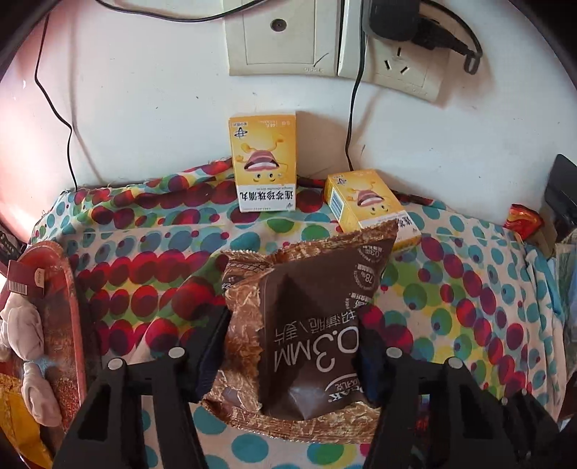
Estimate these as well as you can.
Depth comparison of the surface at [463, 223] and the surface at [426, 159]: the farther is the surface at [463, 223].
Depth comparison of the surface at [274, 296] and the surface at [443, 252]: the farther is the surface at [443, 252].
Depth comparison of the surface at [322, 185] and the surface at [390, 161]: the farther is the surface at [322, 185].
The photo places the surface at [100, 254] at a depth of 17.9 centimeters.
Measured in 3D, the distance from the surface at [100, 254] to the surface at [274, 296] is 21.7 centimeters.
